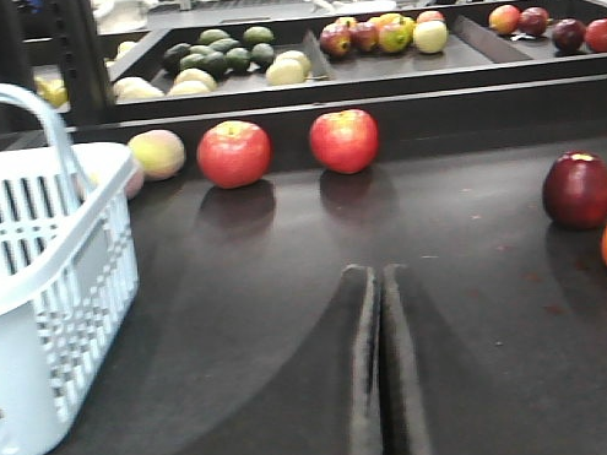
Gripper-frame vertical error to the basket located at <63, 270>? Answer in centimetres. Down by 16.1 cm
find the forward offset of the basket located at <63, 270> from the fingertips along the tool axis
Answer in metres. 0.285 m
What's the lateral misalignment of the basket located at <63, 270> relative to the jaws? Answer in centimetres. Left by 22.4 cm
